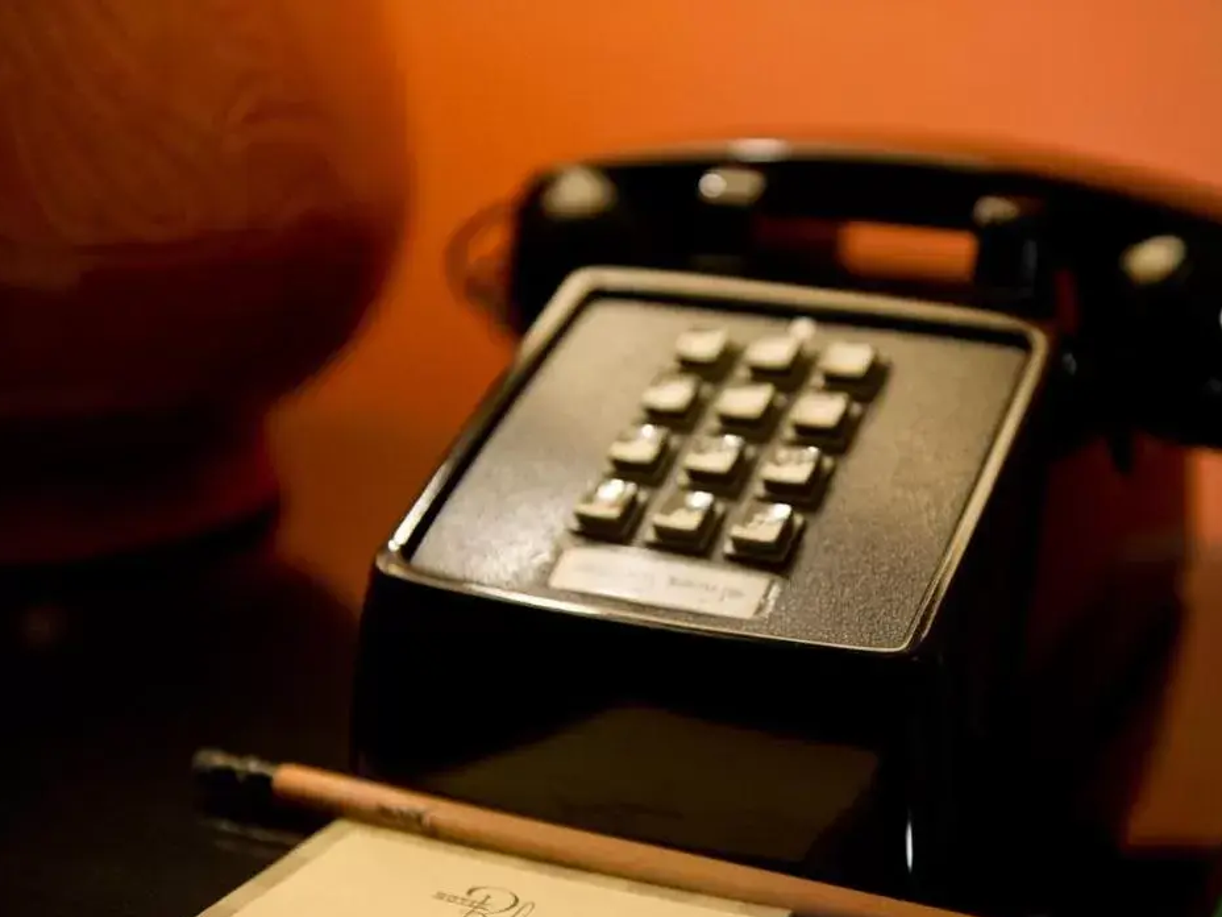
The Euclidean distance from the black telephone at 828,494 to the spot at pixel 578,410 measures 7.3 centimeters.
The camera is separated from the black telephone by 52.1 centimeters.
The photo places the wooden pencil at a depth of 48.4 centimeters.
The photo places the phone number label at a depth of 50.7 centimeters.
The depth of the telephone keypad is 53.0 centimeters.
